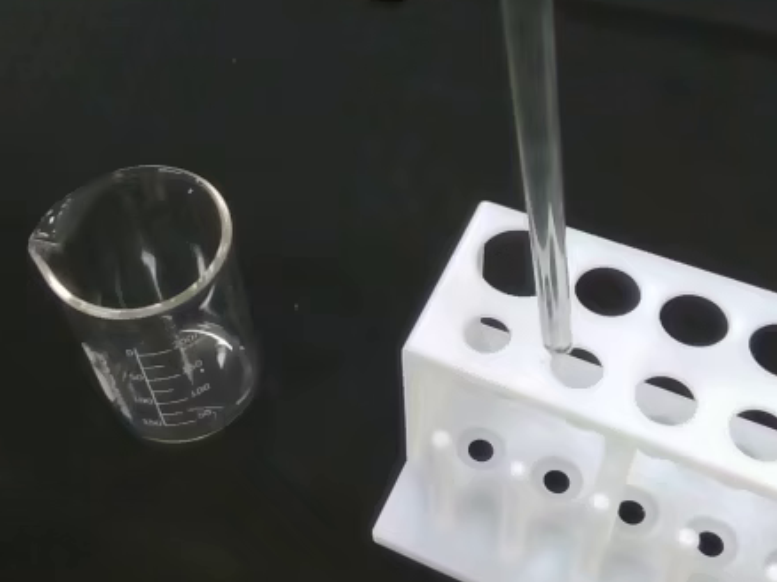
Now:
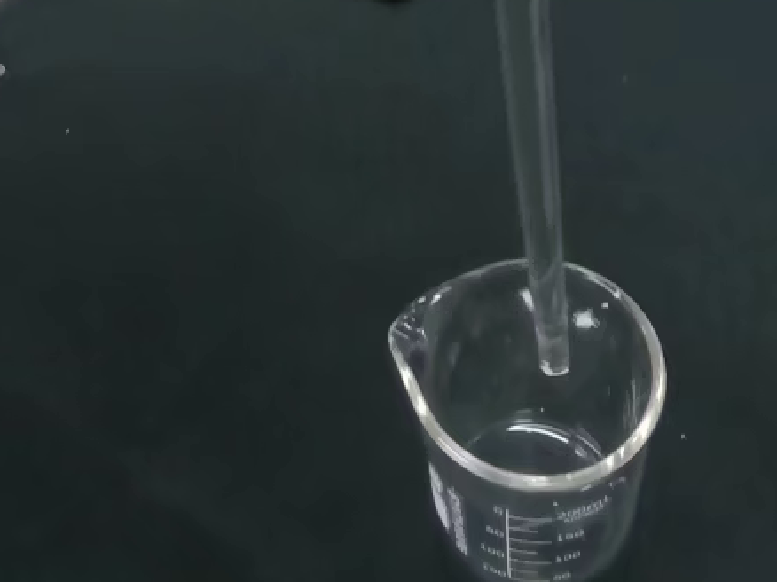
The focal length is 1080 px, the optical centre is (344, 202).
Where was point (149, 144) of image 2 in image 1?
out of view
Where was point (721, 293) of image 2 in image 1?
[317, 201]
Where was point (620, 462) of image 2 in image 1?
[201, 285]
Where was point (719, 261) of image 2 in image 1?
[315, 179]
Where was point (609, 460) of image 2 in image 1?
[195, 286]
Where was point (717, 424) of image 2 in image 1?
[320, 292]
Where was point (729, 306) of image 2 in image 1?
[324, 209]
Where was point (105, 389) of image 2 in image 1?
out of view
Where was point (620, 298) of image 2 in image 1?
[197, 181]
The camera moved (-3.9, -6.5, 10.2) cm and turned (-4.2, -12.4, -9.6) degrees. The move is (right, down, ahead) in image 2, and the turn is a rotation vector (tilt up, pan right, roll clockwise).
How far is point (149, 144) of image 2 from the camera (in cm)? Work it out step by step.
Match in image 1: out of view, so can't triangulate
Depth ≈ 49.1 cm
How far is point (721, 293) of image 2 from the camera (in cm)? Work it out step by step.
Match in image 1: (317, 201)
Lens distortion: small
Corrected for the turn = (317, 201) rotated by (4.2, 12.4, 9.6) degrees = (560, 136)
Shift in x = 560 - 721 = -161 px
Pixels from centre = 560 - 344 = 216 px
Depth = (focal length * move right - pixels from centre * move ahead) / shift = (1080 * (-3.9) - 216 * 10.2) / (-161) = (-4212 - 2203.2) / (-161) = -6415.2 / (-161) = 39.8 cm
